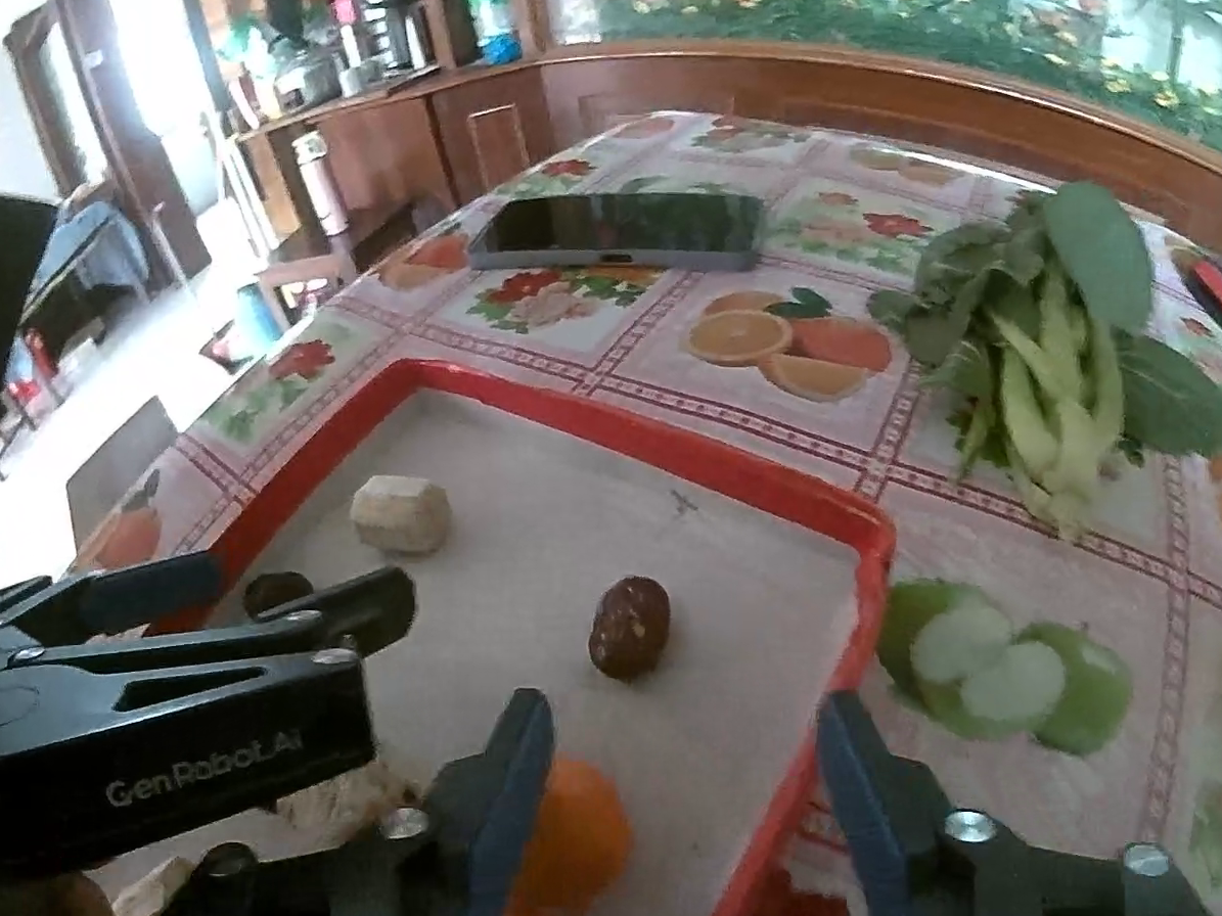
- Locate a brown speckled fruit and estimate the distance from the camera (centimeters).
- column 630, row 628, 16.4 cm
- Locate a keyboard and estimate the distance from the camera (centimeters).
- I don't see the keyboard anywhere in the frame.
